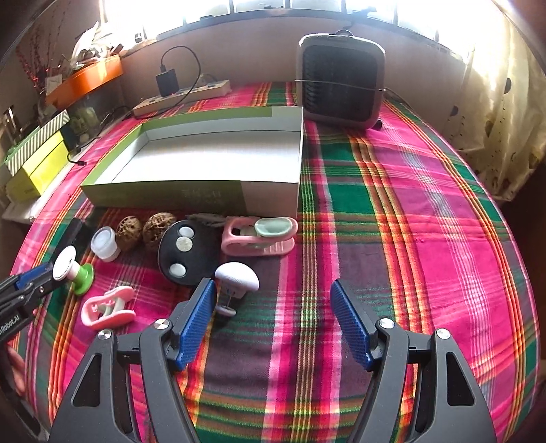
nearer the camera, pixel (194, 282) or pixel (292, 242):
Pixel (194, 282).
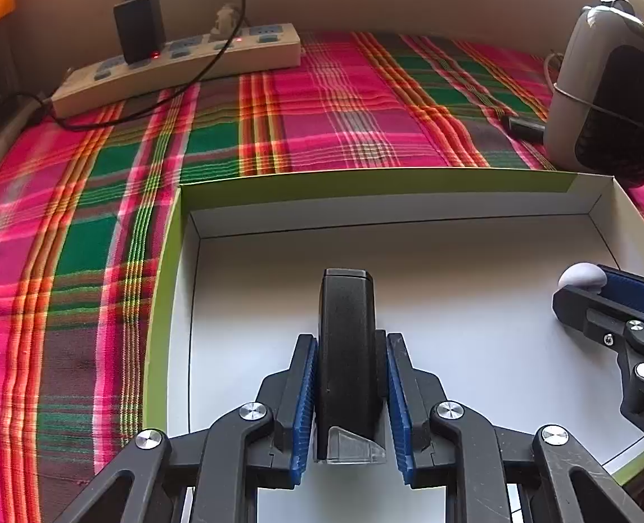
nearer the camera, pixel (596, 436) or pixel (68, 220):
Pixel (596, 436).
